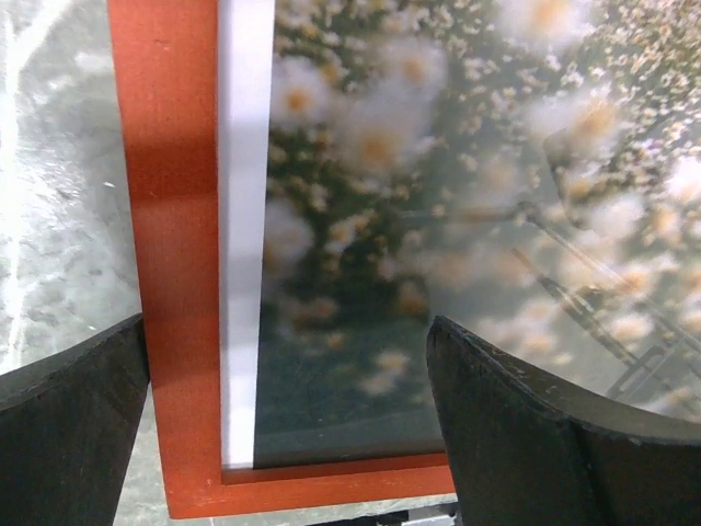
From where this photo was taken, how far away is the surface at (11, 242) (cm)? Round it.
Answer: Approximately 12 cm.
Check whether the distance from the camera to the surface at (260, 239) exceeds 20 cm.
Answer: No.
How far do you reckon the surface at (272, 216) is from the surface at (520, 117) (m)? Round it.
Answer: Approximately 0.07 m.
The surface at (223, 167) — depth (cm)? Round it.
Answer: Approximately 12 cm.
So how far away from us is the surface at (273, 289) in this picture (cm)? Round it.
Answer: Approximately 14 cm.
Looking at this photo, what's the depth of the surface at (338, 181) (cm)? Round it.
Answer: Approximately 13 cm.
